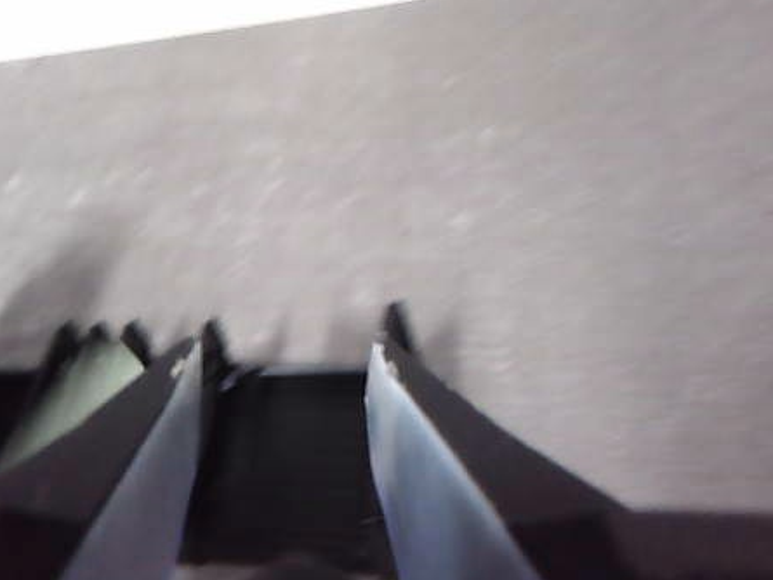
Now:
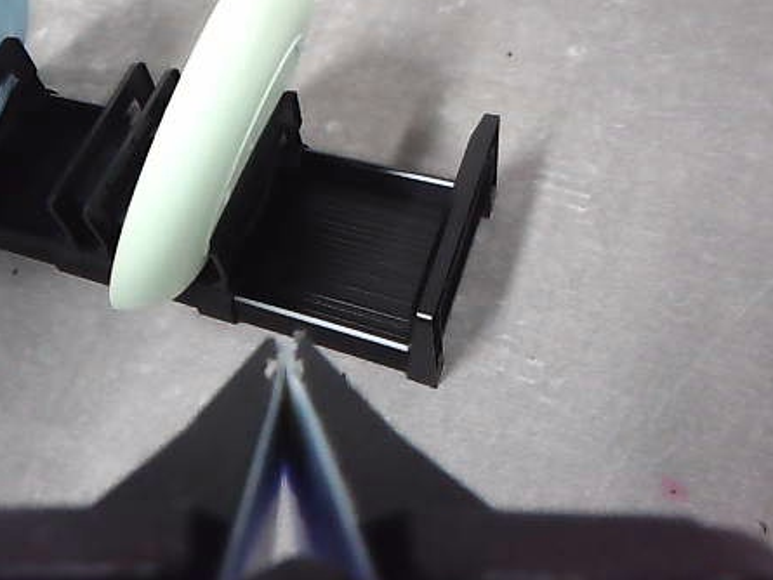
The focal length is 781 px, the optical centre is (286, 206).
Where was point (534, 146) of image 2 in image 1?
[445, 316]
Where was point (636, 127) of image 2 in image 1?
[532, 278]
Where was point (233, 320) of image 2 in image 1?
[198, 563]
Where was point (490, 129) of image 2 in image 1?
[394, 316]
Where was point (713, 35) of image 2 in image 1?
[575, 180]
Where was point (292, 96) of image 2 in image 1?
[210, 324]
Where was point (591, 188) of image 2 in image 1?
[504, 345]
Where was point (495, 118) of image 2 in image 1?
[397, 305]
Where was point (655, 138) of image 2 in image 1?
[551, 284]
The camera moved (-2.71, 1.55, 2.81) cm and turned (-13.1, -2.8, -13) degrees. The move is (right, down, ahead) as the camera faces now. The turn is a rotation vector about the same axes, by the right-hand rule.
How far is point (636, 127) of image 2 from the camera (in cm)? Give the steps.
Match in image 1: (532, 278)
Lens distortion: small
Without the rotation = (532, 278) rotated by (13.1, 2.8, 13) degrees = (571, 159)
Disparity in x = 571 - 636 = -65 px
Pixels from centre = 571 - 286 = 285 px
Depth = (focal length × move right - pixels from centre × move ahead) / disparity = (781 × (-2.71) - 285 × 2.81) / (-65) = (-2116.51 - 800.85) / (-65) = -2917.36 / (-65) = 44.9 cm
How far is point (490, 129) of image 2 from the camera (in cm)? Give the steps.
Match in image 1: (394, 316)
Lens distortion: small
Without the rotation = (394, 316) rotated by (13.1, 2.8, 13) degrees = (424, 164)
Disparity in x = 424 - 490 = -66 px
Pixels from centre = 424 - 286 = 138 px
Depth = (focal length × move right - pixels from centre × move ahead) / disparity = (781 × (-2.71) - 138 × 2.81) / (-66) = (-2116.51 - 387.78) / (-66) = -2504.29 / (-66) = 37.9 cm
